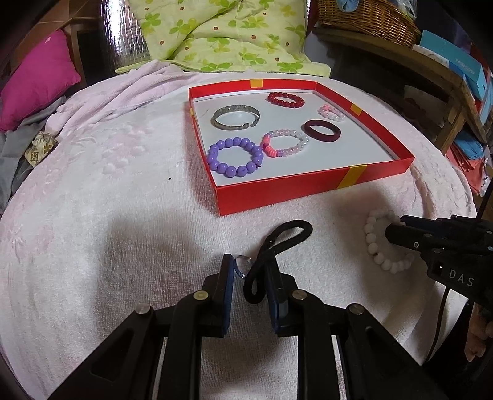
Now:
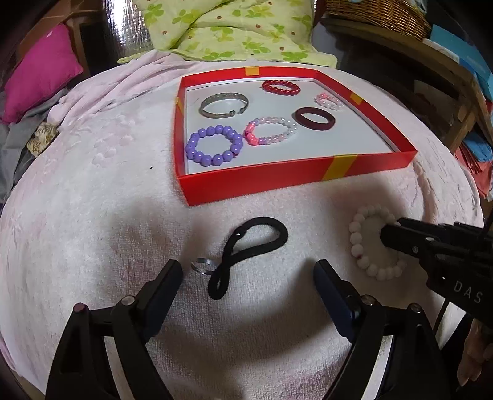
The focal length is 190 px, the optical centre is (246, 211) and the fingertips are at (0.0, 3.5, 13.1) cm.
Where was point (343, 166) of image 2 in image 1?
[355, 175]
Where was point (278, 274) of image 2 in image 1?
[310, 274]
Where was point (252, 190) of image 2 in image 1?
[278, 199]
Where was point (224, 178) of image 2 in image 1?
[254, 188]
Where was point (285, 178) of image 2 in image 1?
[306, 187]
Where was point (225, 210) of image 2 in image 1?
[255, 219]
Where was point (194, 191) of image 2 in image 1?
[228, 201]
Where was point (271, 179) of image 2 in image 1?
[295, 189]
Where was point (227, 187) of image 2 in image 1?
[256, 197]
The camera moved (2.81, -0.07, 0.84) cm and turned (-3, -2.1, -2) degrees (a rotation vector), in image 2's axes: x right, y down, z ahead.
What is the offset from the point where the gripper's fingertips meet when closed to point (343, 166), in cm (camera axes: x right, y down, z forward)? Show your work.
Match in image 1: (355, 175)
Lens distortion: too large to triangulate
Depth ≈ 14.1 cm
Right of the camera ≈ 8.2 cm
Down from the camera ≈ -3.8 cm
Offset = (right, down, depth) − fingertips = (8.2, -3.8, 14.1) − (0.0, 3.5, 13.1) = (8.2, -7.3, 1.0) cm
Between the fingers? no
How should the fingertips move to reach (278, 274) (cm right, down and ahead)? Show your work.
Match in image 1: (310, 274)
Lens distortion: too large to triangulate
Depth ≈ 11.5 cm
Right of the camera ≈ 2.1 cm
Down from the camera ≈ 4.1 cm
Offset = (right, down, depth) − fingertips = (2.1, 4.1, 11.5) − (0.0, 3.5, 13.1) = (2.1, 0.6, -1.6) cm
Between the fingers? maybe
